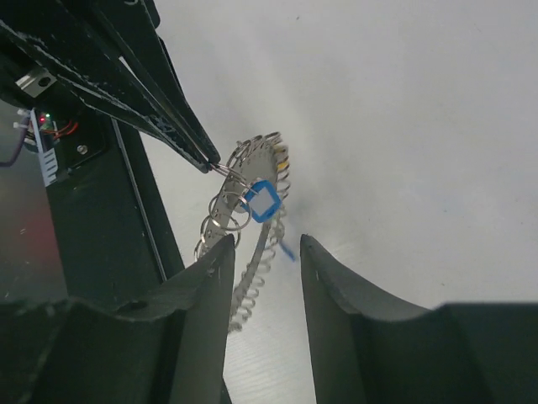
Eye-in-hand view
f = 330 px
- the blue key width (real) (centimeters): 2.0
